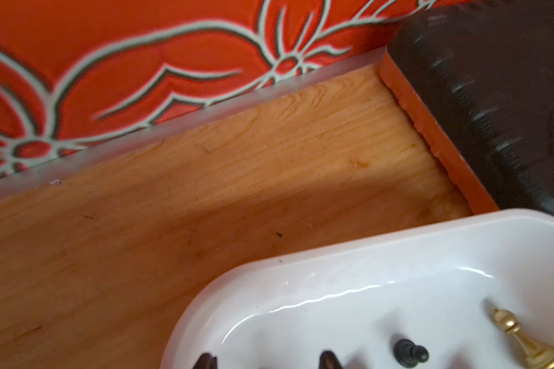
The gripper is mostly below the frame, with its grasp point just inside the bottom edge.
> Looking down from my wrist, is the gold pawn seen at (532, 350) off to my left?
nope
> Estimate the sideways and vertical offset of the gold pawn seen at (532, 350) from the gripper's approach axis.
right: 167 millimetres and down: 75 millimetres
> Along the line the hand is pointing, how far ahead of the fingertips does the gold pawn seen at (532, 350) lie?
approx. 63 millimetres
